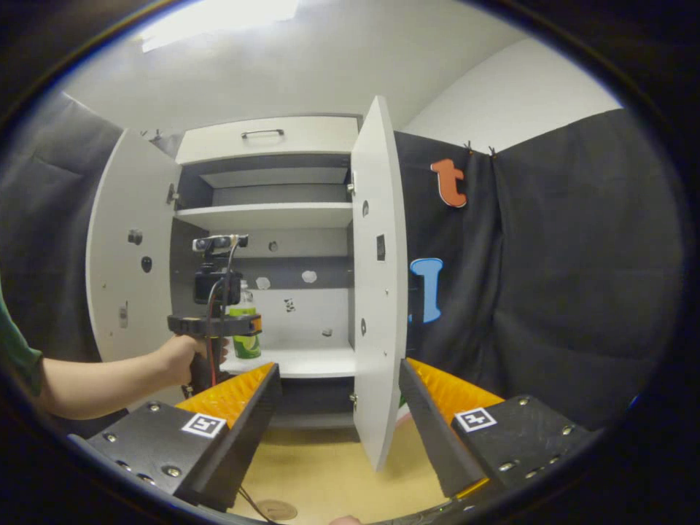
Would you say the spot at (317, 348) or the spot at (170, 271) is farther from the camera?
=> The spot at (317, 348)
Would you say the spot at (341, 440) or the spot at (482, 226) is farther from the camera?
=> The spot at (482, 226)
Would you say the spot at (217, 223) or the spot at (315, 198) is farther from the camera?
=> The spot at (315, 198)
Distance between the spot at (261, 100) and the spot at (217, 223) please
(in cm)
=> 188.5 cm
